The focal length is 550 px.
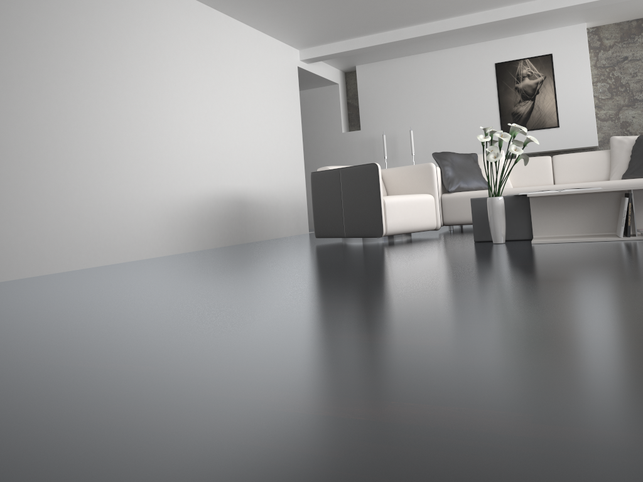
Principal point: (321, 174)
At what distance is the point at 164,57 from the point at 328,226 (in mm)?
2157

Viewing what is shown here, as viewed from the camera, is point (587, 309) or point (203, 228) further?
point (203, 228)

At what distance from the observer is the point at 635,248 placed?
9.34 ft

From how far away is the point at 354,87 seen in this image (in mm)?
8952

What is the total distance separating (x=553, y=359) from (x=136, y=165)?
411cm

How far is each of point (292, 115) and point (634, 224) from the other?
4.65m

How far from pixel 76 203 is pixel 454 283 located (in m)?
3.02

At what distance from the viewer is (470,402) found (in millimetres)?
864

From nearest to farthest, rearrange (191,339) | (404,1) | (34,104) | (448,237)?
1. (191,339)
2. (34,104)
3. (448,237)
4. (404,1)

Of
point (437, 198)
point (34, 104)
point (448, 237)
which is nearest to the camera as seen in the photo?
point (34, 104)

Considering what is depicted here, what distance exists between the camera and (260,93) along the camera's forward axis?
21.5 ft

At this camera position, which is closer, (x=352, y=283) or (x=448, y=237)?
(x=352, y=283)

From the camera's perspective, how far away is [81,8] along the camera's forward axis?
4.25 m

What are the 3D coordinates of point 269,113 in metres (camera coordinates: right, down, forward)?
(-0.63, -0.74, 6.69)

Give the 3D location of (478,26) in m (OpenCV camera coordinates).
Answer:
(1.89, -1.78, 6.64)

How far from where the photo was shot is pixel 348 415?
85 centimetres

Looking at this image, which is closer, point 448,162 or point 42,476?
point 42,476

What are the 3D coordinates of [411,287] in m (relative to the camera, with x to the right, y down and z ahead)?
(0.34, 0.42, 2.06)

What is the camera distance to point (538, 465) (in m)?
0.65

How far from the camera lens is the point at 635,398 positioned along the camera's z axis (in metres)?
0.83

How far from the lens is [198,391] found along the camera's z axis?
102cm

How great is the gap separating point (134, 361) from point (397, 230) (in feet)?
11.4

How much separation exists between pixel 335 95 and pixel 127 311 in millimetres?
7092
